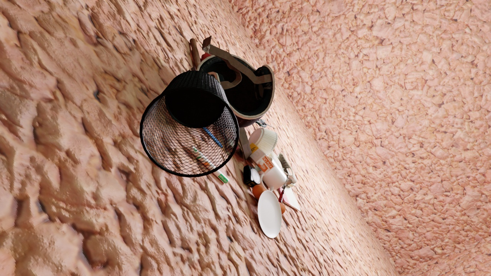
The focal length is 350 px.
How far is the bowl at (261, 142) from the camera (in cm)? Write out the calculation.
Endpoints: (249, 140), (277, 140)
Real span ≈ 10.2 cm
Span in pixels = 277 − 249 = 28 px
Depth = focal length × real span / span in pixels = 350 × 10.2 / 28 = 127.5 cm
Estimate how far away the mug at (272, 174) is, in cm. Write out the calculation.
Endpoints: (264, 156), (279, 187)
Real span ≈ 11.8 cm
Span in pixels = √((279 − 264)² + (187 − 156)²) = 34 px
Depth = focal length × real span / span in pixels = 350 × 11.8 / 34 = 121.5 cm
